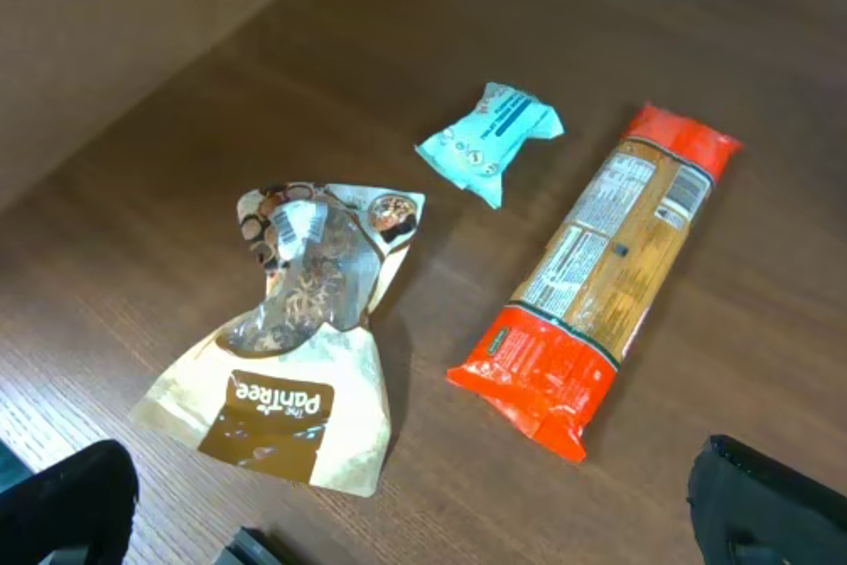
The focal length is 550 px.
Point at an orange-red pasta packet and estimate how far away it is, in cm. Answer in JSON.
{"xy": [549, 353], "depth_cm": 35.2}
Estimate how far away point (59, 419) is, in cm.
37.4
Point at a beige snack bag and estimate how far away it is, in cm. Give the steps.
Pixel: (267, 398)
Endpoints: (251, 467), (314, 184)
Apparent size = √((314 − 251)² + (467 − 184)²) = 290 px
Real size ≈ 19.8 cm
Distance = focal length × real size ÷ apparent size = 550 × 19.8 ÷ 290 = 37.6 cm
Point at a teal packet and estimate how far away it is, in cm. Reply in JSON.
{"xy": [469, 150], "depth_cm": 42.5}
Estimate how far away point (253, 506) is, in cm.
34.3
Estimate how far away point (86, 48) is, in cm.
45.9
